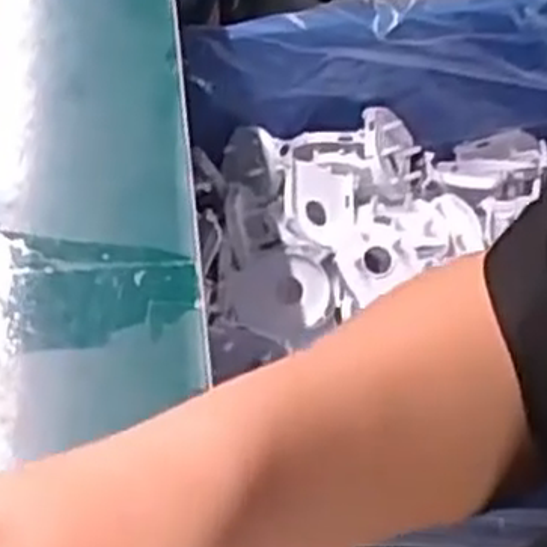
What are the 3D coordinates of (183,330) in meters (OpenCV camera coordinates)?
(-0.040, 0.025, 0.456)

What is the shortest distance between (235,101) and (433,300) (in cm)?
53.5

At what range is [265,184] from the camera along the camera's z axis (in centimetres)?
87.4

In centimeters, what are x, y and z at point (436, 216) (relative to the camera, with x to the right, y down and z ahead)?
(13.5, -4.9, 88.2)

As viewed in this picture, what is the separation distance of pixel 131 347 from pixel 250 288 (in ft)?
1.286

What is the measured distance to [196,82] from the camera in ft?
2.782

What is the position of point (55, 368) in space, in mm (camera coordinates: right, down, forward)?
(-94, 41, 439)

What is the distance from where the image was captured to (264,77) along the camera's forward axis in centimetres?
84.6

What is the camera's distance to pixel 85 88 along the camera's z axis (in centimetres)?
54.9

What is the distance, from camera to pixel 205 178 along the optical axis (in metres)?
0.861

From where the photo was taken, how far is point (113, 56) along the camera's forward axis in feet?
1.853

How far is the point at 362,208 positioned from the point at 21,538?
687mm

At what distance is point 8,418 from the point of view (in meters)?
0.421

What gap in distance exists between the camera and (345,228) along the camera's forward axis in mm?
857

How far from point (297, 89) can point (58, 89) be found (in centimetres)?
35.2

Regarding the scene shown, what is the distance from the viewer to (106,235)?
486mm

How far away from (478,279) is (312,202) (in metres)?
0.506
